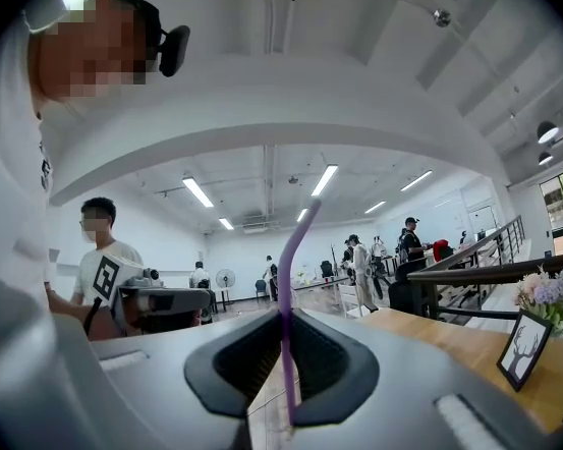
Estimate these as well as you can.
### Quick one: depth of the spot at (x=169, y=133)?
88.0 centimeters

### Looking at this photo, what's the depth of the spot at (x=287, y=116)?
98.1 centimeters

### Distance from camera to the spot at (x=188, y=118): does it exceed 43 centimeters? Answer yes or no.
yes

